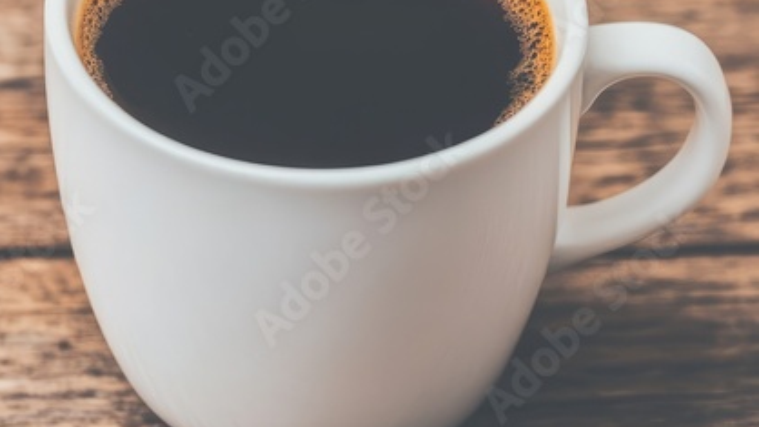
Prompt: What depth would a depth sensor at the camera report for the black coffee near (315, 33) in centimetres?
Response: 42.2

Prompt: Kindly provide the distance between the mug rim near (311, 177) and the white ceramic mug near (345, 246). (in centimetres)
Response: 1.4

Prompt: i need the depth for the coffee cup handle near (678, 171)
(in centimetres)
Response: 41.8

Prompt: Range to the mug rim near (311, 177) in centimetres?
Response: 36.7

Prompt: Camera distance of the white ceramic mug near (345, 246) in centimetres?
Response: 37.5

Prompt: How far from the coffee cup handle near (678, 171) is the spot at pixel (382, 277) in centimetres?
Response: 6.5

